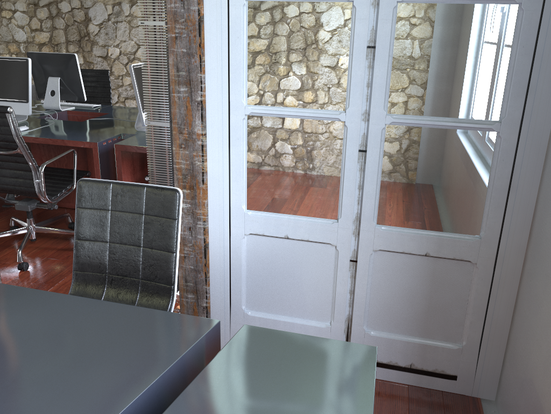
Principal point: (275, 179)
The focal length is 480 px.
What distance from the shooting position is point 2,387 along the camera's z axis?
44.5 inches

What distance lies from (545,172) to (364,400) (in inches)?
42.6

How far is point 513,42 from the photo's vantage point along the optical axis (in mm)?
1618

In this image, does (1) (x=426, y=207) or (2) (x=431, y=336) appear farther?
(2) (x=431, y=336)

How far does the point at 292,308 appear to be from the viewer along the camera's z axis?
2144mm

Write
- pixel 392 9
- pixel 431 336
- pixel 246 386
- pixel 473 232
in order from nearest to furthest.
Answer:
pixel 246 386
pixel 392 9
pixel 473 232
pixel 431 336

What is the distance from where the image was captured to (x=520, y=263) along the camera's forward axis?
1823 millimetres

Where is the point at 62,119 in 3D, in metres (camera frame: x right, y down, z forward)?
(-1.85, -0.53, 4.14)

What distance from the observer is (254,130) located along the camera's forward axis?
1932 mm

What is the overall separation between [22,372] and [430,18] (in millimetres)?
1631

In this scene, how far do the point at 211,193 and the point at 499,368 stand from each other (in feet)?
4.61

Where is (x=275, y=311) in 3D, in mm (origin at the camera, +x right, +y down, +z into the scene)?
(-1, 598, 2171)

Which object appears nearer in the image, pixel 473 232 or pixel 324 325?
pixel 473 232

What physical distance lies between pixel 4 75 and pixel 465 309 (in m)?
3.47

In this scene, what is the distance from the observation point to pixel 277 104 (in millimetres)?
1876

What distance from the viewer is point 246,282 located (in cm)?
216

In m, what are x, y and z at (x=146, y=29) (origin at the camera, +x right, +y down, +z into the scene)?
(-0.51, -0.59, 1.88)

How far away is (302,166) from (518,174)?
31.5 inches

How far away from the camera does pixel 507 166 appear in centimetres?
173

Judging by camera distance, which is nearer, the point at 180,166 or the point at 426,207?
the point at 426,207

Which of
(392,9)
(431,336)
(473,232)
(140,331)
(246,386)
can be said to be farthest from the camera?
(431,336)

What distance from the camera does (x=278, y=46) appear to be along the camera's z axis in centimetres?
181

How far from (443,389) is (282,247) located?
930 mm
